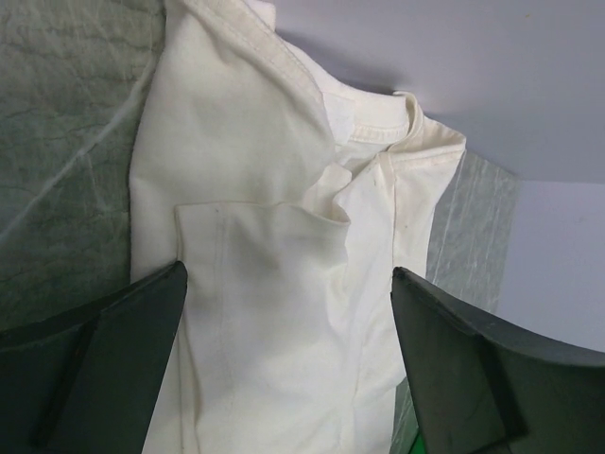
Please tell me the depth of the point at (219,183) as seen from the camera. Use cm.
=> 16.1 centimetres
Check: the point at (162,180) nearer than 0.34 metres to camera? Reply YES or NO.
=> YES
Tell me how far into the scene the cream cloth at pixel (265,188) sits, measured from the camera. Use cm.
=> 17.8 centimetres
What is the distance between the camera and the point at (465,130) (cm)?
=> 33.8 centimetres
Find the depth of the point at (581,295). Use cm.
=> 62.7 centimetres
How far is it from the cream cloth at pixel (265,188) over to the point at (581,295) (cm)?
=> 68.4 centimetres
